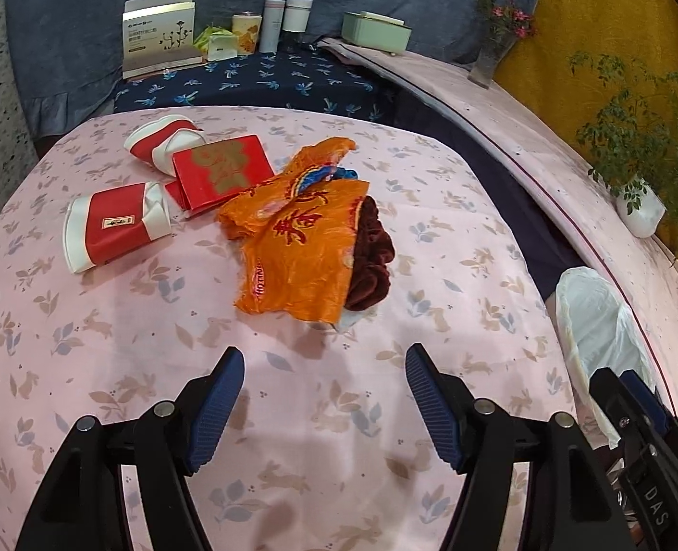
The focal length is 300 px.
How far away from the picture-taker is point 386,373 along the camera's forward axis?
19.5cm

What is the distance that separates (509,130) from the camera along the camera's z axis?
55.2 cm

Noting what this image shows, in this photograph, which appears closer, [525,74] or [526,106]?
[525,74]

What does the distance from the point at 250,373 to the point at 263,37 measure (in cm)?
94.8

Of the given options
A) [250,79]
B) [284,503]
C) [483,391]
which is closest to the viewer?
[284,503]

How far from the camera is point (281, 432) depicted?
0.517 feet

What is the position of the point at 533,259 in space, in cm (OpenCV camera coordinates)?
(44.8, -3.5, 57.3)

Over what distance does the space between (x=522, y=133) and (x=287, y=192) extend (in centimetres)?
70.6

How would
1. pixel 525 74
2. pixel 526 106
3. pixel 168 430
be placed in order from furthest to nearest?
1. pixel 526 106
2. pixel 525 74
3. pixel 168 430

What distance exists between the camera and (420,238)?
0.284 metres

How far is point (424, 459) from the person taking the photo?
0.163m

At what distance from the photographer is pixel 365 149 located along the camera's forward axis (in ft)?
1.190

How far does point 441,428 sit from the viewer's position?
0.260ft

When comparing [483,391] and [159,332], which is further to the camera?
[483,391]

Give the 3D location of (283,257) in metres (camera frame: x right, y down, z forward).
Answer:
(-0.032, -0.010, 0.166)

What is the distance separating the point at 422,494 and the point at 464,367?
0.103 meters

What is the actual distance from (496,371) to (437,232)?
0.152 m

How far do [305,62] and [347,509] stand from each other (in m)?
0.967

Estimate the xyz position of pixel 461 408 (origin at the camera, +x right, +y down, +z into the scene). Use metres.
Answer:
(0.037, 0.040, 0.077)

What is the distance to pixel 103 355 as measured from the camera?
150 mm

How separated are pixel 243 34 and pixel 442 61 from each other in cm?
77.8

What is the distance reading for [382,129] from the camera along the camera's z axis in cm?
41.6

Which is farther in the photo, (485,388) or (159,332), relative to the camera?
(485,388)
